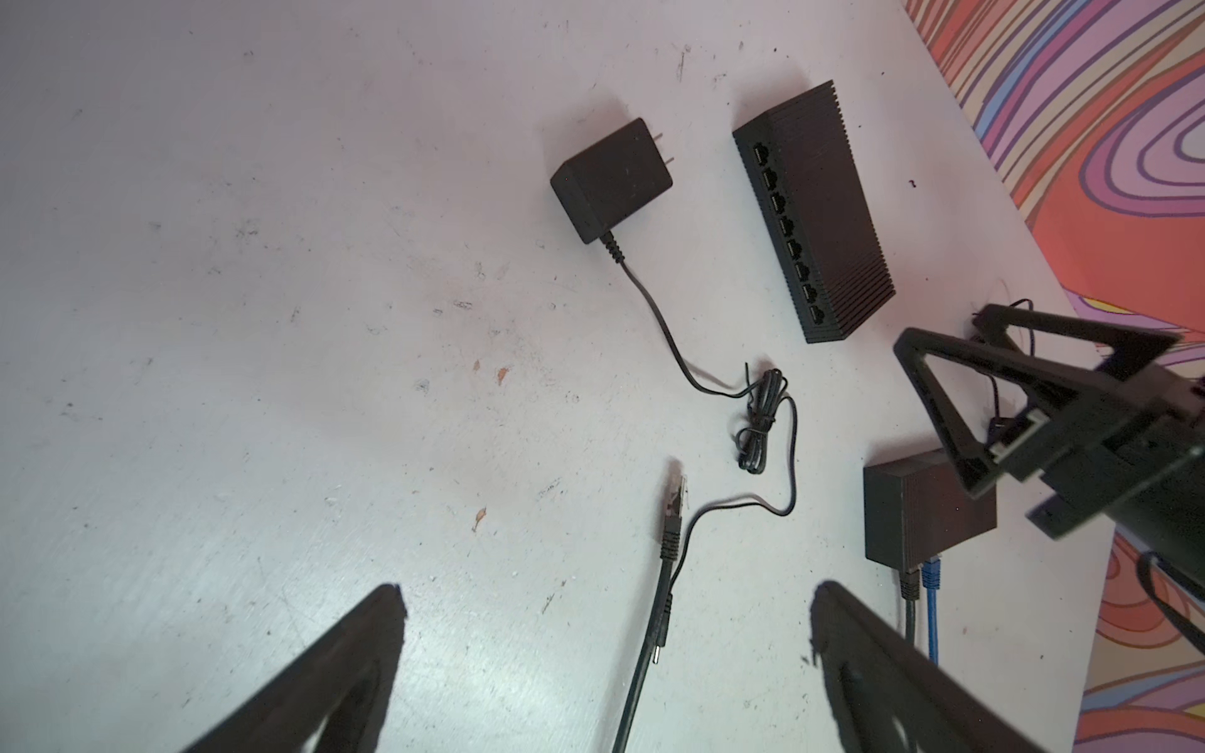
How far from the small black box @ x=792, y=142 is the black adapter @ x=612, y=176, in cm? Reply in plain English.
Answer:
The real-world distance between the black adapter @ x=612, y=176 and the small black box @ x=792, y=142 is approximately 12.7 centimeters.
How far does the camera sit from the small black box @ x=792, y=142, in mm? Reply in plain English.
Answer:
The z-distance from the camera to the small black box @ x=792, y=142 is 252 millimeters.
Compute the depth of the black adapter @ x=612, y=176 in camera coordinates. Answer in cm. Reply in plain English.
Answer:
Looking through the camera, the black adapter @ x=612, y=176 is about 20.0 centimeters away.
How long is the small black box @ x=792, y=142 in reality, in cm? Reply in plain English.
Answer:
From one end to the other, the small black box @ x=792, y=142 is roughly 13.8 centimeters.
